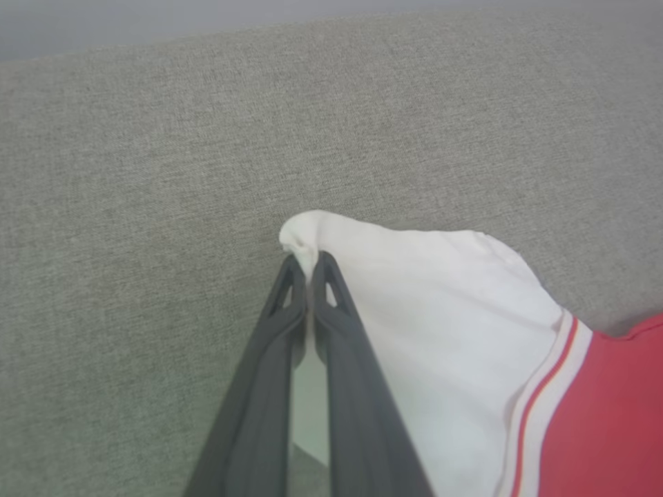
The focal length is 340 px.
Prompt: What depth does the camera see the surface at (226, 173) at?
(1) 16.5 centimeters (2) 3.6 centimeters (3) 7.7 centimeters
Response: 1

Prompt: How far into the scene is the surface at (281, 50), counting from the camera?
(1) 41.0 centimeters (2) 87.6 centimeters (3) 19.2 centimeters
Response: 3

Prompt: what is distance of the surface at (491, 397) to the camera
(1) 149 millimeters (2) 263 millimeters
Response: 1

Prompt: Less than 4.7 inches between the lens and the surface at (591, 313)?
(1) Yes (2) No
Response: 2

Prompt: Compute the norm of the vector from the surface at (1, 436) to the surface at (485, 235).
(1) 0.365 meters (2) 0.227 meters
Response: 2

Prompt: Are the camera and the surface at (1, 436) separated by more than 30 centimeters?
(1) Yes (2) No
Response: 2

